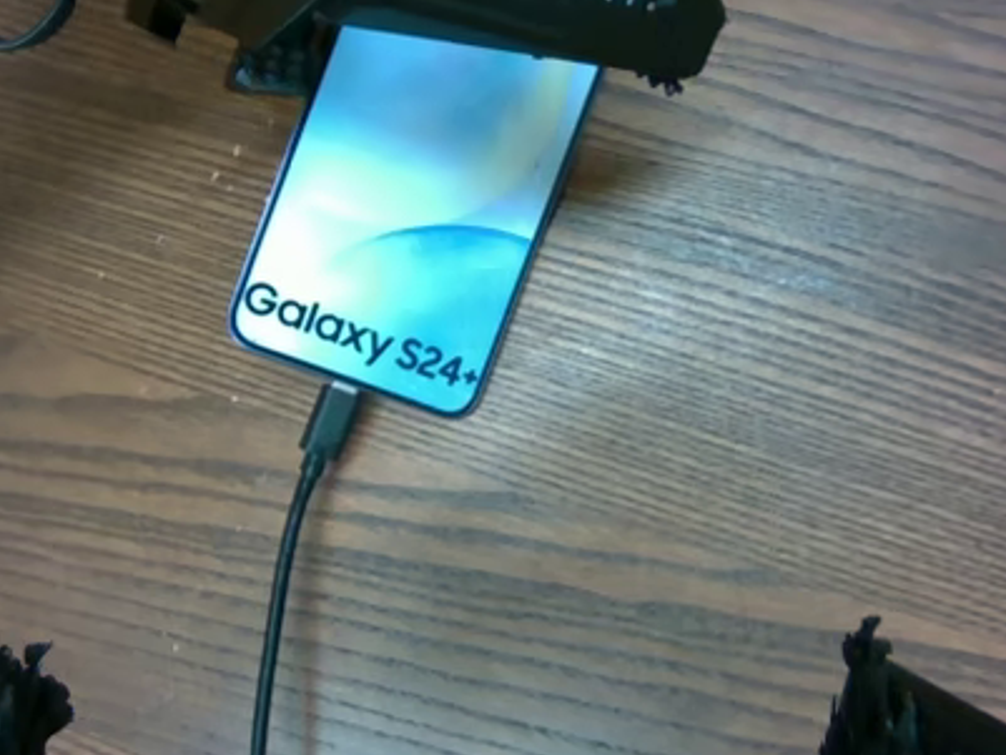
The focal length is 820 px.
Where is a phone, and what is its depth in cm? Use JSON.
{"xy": [432, 146], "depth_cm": 24.0}
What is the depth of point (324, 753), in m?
0.252
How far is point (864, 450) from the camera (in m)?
0.225
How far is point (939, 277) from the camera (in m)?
0.222
